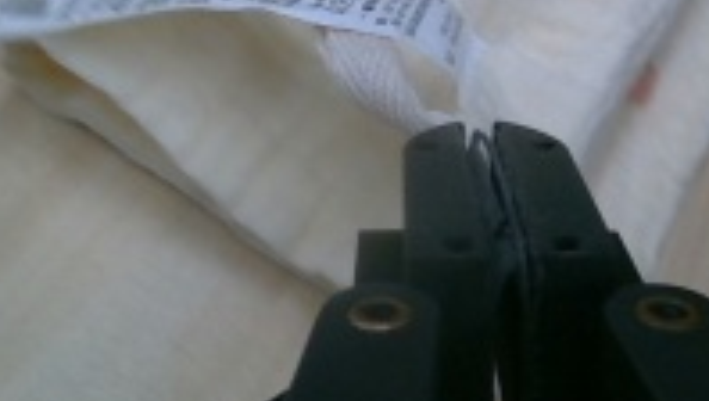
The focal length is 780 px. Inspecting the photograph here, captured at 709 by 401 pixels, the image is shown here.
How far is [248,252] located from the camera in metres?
0.15

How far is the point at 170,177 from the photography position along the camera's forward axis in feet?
0.48

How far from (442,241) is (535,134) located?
32mm

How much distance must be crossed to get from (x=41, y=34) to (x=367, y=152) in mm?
64

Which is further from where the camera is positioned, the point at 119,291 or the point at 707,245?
the point at 707,245

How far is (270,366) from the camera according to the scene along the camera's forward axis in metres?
0.14

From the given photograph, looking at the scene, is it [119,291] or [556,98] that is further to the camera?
[556,98]

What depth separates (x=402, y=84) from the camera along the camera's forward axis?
0.365ft

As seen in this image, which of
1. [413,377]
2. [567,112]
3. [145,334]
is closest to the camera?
[413,377]

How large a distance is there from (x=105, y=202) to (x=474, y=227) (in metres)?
0.09

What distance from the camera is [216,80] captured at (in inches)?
5.57

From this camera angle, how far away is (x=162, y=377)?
0.13m

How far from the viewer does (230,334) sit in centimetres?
13.9

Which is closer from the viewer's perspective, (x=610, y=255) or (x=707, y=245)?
(x=610, y=255)

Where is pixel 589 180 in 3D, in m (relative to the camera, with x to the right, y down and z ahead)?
(0.051, -0.004, 0.166)

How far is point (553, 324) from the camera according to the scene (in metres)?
0.08

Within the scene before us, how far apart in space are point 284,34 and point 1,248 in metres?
0.06

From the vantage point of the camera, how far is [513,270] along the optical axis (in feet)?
0.28

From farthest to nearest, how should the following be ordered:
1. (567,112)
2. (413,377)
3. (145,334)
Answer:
(567,112), (145,334), (413,377)

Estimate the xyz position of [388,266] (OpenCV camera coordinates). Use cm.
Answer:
(0.4, 0.7, 8.6)

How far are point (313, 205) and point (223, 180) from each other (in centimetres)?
1.8

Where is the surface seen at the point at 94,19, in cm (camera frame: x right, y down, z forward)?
(-4.7, -3.3, 14.1)

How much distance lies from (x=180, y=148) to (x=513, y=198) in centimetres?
7.6
